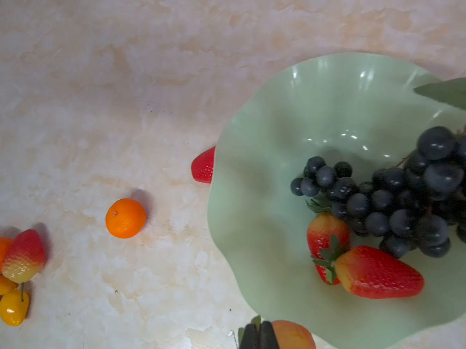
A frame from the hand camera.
Query: To bring the fruit bowl at [339, 107] to the red fruit at [203, 163], is the motion to the right or to the left in the image?
Result: left
Query: Moving the red fruit at [203, 163] horizontally to reach the red plastic strawberry at [374, 276]: right or left?
Result: right
Query: From the camera's point of view, does the red fruit at [203, 163] need to move closer or farther to get to the red plastic strawberry at [374, 276]?
Result: closer
Query: Answer up or down. In the frame, which way is the red plastic strawberry at [374, 276] from the fruit bowl at [339, 107]?
Result: down
Query: Is the width of the red plastic strawberry at [374, 276] smaller than 0.05 m?
Result: yes
Query: Say whether the red plastic strawberry at [374, 276] appears up or down from the red fruit at [203, 163] in the image.
Result: down
